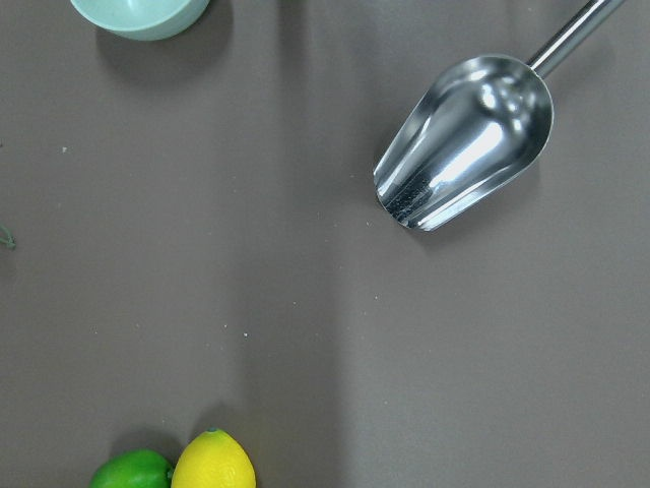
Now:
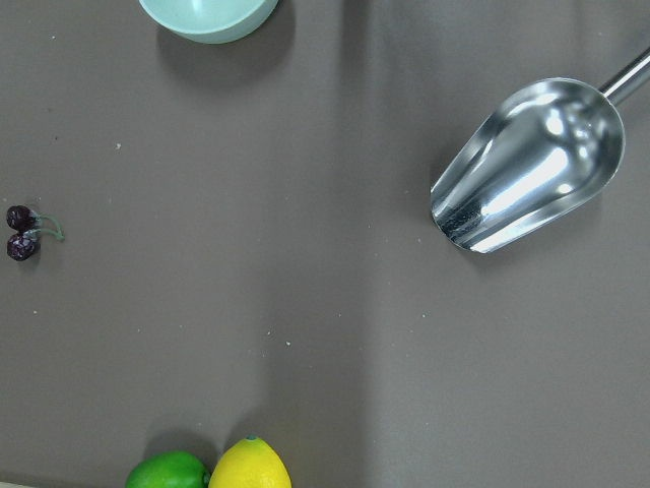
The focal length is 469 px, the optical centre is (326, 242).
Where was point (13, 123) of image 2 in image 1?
out of view
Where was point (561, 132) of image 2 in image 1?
[494, 106]
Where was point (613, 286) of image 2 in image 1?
[556, 253]
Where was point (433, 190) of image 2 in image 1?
[376, 172]
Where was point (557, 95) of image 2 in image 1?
[487, 70]
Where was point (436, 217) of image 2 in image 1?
[381, 198]
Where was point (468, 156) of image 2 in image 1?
[408, 134]
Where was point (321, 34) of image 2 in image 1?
[259, 25]
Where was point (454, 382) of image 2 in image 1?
[410, 359]
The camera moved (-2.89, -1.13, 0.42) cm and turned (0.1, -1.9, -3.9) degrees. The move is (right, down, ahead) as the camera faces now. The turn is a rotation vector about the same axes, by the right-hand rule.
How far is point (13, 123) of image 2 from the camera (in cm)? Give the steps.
Match in image 1: out of view, so can't triangulate
Depth ≈ 46.8 cm
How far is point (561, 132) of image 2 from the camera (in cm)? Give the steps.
Match in image 1: (494, 106)
Lens distortion: small
With the camera's turn undone = (494, 106) rotated by (-0.1, 1.9, 3.9) degrees = (521, 118)
Shift in x = 521 - 561 = -40 px
Pixels from centre = 521 - 326 = 195 px
Depth = (focal length * move right - pixels from centre * move ahead) / shift = (469 * (-2.89) - 195 * 0.42) / (-40) = (-1355.41 - 81.9) / (-40) = -1437.31 / (-40) = 35.9 cm
